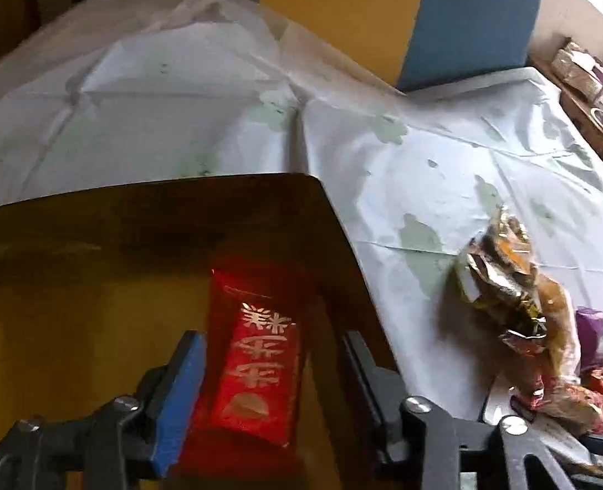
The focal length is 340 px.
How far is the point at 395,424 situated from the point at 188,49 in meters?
0.45

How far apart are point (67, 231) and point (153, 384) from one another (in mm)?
136

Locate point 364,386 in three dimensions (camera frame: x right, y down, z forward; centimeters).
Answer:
(1.8, 3.8, 8.7)

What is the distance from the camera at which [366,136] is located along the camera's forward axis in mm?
306

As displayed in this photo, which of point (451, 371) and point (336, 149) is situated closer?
point (451, 371)

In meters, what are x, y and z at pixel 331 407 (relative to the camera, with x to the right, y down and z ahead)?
(0.016, 0.082, 0.159)

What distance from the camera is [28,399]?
12.4 cm

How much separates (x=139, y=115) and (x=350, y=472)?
12.32 inches

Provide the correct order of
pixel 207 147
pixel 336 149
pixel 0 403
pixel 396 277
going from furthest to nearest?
pixel 336 149 > pixel 207 147 > pixel 396 277 > pixel 0 403

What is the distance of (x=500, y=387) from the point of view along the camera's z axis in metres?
0.19

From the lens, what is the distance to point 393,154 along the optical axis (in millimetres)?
300

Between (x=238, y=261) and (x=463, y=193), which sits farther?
(x=463, y=193)

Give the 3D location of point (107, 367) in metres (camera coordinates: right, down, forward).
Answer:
(-0.098, 0.064, 0.146)

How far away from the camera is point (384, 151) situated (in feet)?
0.98

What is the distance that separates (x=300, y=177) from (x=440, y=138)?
23.9 cm

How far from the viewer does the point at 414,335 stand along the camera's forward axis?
199mm

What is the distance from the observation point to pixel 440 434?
0.07m

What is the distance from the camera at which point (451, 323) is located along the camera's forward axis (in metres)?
0.21

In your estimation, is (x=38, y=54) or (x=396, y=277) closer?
(x=396, y=277)

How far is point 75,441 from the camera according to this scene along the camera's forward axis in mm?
57

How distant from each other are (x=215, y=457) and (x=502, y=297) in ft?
0.64

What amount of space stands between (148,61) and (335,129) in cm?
24.1

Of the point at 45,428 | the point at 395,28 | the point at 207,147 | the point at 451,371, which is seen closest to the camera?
the point at 45,428
